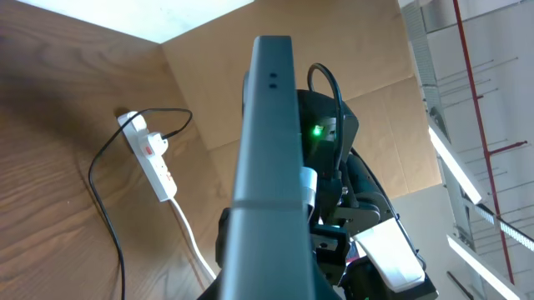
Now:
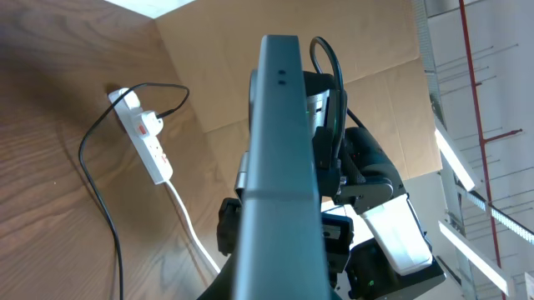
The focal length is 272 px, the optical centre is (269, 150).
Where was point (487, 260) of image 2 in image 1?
[499, 276]
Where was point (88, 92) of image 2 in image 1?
[99, 116]
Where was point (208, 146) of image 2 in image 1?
[211, 163]
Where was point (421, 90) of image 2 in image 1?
[417, 107]
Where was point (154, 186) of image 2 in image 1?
[159, 203]
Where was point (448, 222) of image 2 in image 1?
[457, 236]
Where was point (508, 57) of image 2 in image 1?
[508, 70]
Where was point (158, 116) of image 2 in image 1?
[163, 137]
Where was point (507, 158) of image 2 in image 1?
[514, 170]
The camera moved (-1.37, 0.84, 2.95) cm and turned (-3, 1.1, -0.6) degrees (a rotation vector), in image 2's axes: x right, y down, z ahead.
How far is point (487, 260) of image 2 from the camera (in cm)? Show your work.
Same point in image 1: (499, 276)
Lens distortion: small
Corrected for the turn = (499, 276) rotated by (3, -1.1, 0.6) degrees = (484, 260)
Shift in x = 484 − 487 = -3 px, too small to triangulate
Depth ≈ 305.6 cm
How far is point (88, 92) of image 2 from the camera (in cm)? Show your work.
Same point in image 1: (99, 116)
Lens distortion: small
Corrected for the turn = (99, 116) rotated by (3, -1.1, 0.6) degrees = (91, 99)
Shift in y = 99 − 92 = 7 px, too small to triangulate
Depth ≈ 47.1 cm
